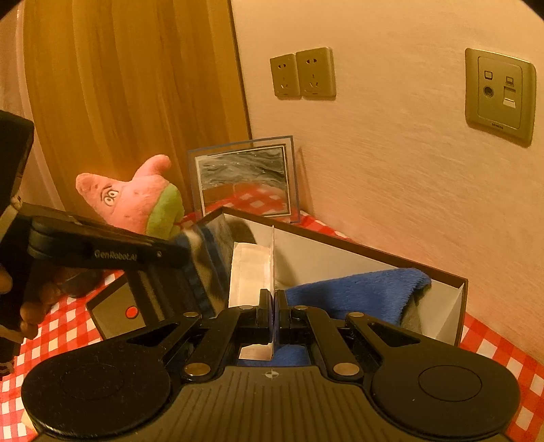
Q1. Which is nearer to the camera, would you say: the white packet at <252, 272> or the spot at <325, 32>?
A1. white packet at <252, 272>

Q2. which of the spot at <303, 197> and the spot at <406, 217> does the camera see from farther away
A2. spot at <303, 197>

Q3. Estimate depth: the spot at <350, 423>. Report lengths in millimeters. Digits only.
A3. 38

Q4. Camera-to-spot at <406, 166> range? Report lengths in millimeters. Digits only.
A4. 299

